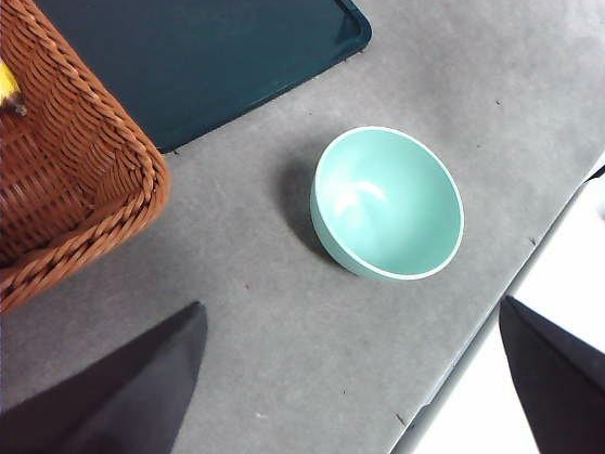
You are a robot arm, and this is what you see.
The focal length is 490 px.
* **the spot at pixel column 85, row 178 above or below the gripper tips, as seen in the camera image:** above
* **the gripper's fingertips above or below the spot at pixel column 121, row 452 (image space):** above
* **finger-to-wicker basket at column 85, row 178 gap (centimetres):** 25.2
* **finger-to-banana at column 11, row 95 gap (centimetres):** 27.0
